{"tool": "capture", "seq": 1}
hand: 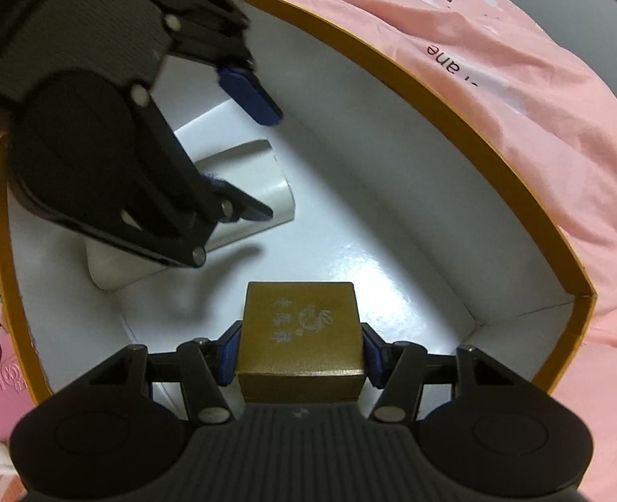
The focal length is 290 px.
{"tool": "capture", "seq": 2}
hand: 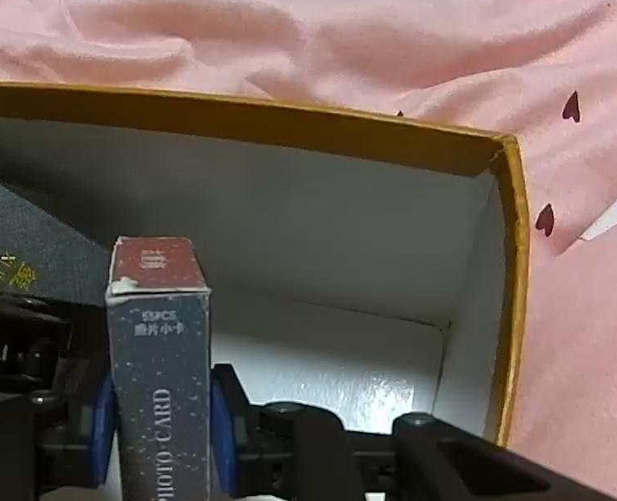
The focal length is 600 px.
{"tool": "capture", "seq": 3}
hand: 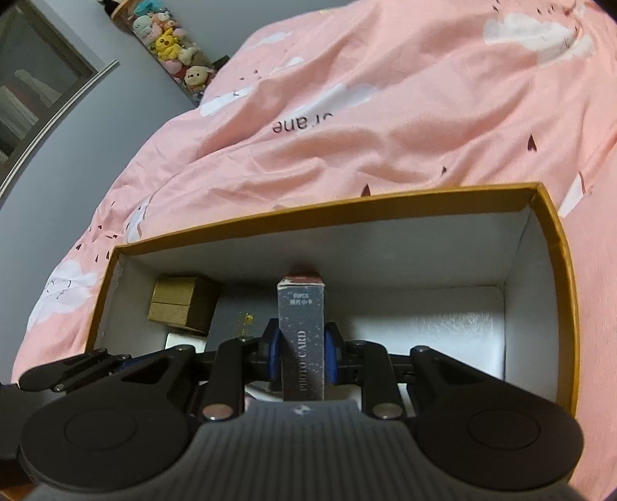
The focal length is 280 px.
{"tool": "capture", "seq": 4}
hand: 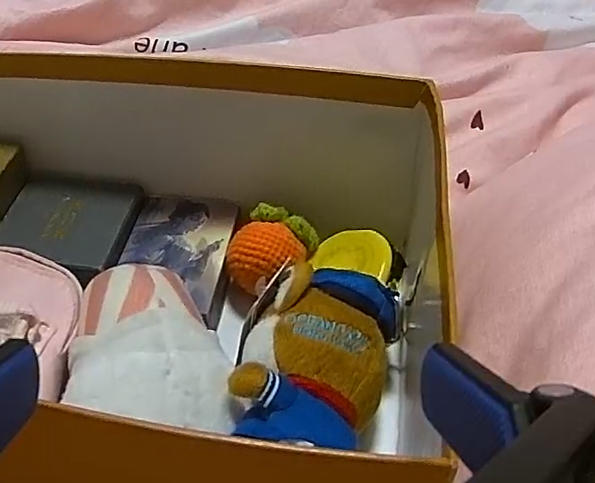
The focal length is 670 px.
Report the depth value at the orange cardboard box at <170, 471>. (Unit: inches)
Maybe 8.1 inches.

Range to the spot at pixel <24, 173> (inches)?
15.6 inches from the camera.

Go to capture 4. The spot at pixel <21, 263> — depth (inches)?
Around 12.8 inches.

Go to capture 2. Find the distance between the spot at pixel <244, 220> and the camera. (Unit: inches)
8.4 inches from the camera.

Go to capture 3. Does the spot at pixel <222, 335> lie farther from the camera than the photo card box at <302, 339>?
Yes

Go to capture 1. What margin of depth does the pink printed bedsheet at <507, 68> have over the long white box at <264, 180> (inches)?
It's 3.2 inches farther away.

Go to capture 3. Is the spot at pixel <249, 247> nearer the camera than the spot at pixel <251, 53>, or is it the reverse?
The spot at pixel <249, 247> is closer.

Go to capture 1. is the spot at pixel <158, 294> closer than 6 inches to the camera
No

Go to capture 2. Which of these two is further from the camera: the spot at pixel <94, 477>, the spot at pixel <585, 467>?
The spot at pixel <585, 467> is the more distant one.

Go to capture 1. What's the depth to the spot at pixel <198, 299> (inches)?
The depth is 7.7 inches.

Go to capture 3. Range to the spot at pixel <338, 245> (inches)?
Around 6.1 inches.

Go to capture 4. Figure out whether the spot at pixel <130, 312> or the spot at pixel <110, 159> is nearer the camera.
The spot at pixel <130, 312> is in front.

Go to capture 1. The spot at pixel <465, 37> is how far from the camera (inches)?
Maybe 11.3 inches.

